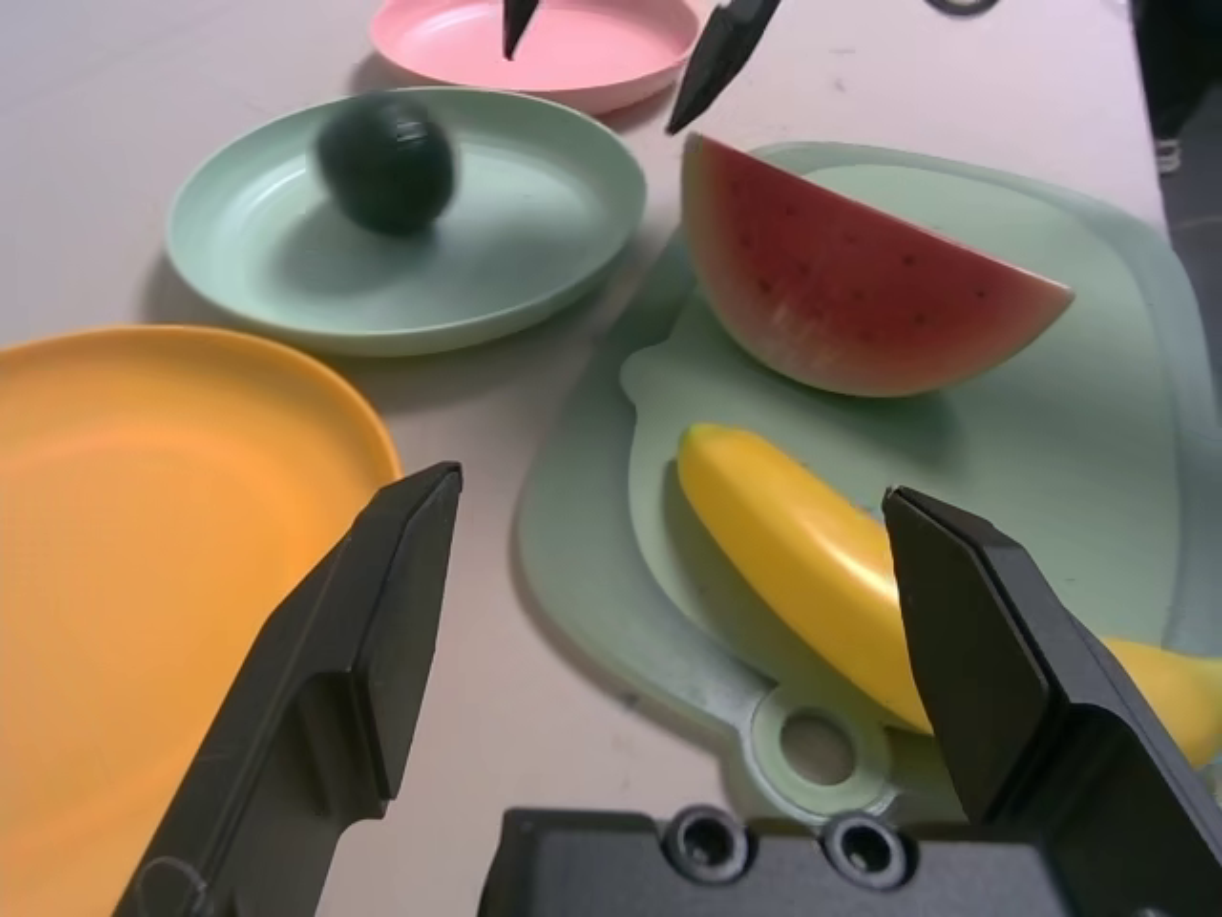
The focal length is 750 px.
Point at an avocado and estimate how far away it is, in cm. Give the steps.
Pixel: (388, 165)
Edge pixels: (342, 210), (434, 118)
Size in pixels = √((434 - 342)² + (210 - 118)²) = 130 px
Physical size ≈ 5.3 cm
Depth = focal length · physical size / size in pixels = 750 · 5.3 / 130 = 30.6 cm
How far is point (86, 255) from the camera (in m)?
0.33
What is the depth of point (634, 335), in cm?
29.5
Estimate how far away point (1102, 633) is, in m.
0.21
